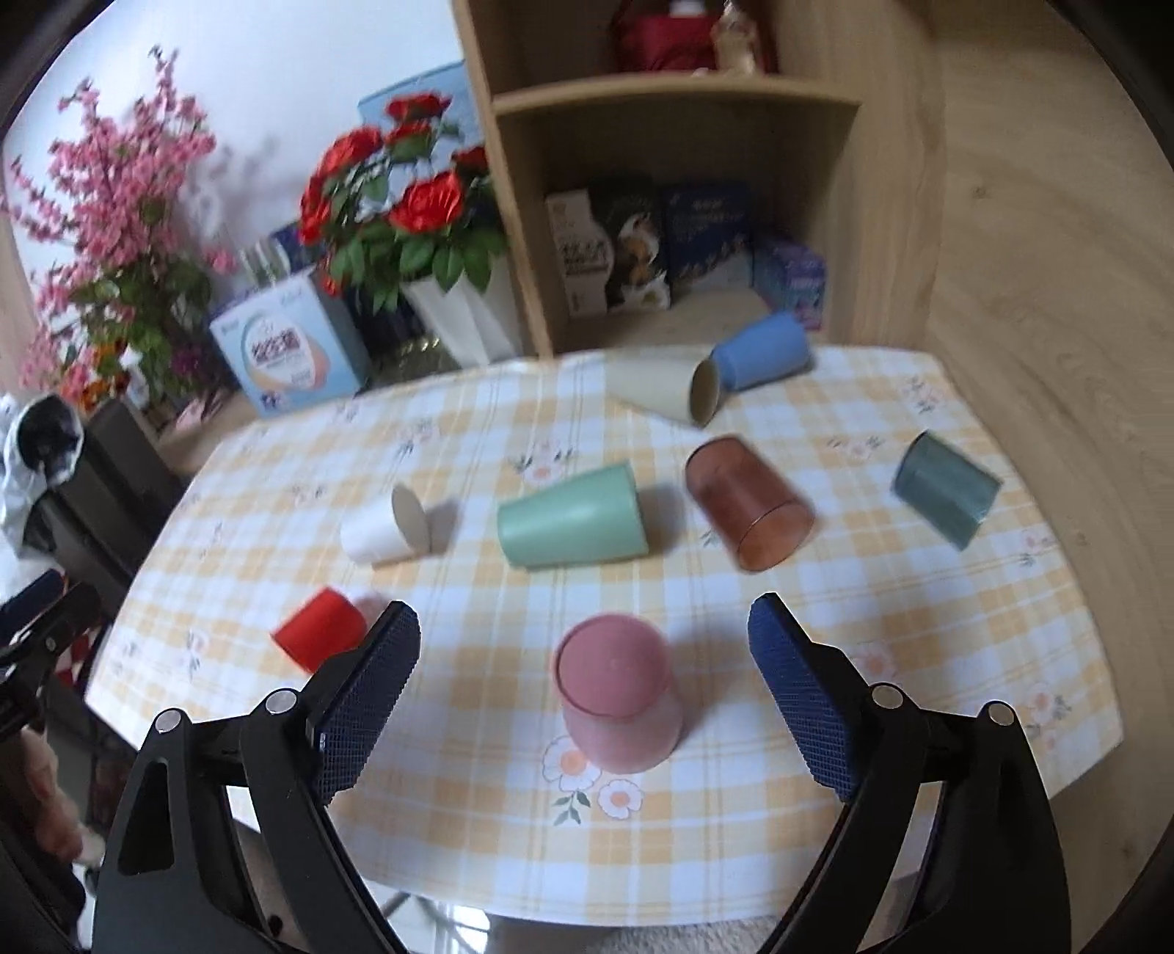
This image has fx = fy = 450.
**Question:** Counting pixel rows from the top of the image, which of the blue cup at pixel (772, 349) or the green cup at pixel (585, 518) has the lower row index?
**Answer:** the blue cup

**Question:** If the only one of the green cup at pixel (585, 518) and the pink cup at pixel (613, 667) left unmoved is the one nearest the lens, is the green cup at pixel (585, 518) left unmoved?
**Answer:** no

